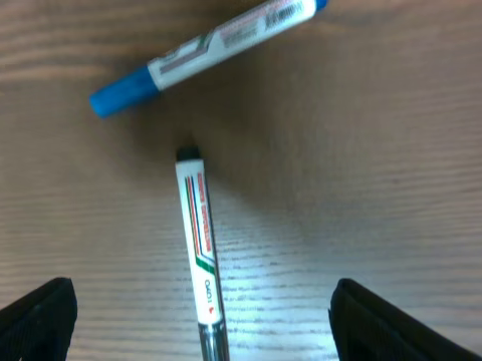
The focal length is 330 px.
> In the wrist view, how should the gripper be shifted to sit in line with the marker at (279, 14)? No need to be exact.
2 in to the right, then 3 in up.
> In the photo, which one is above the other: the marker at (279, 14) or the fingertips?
The marker at (279, 14).
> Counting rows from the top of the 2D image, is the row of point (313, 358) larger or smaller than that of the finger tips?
Larger.
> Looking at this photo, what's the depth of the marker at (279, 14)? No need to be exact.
Roughly 7 in.
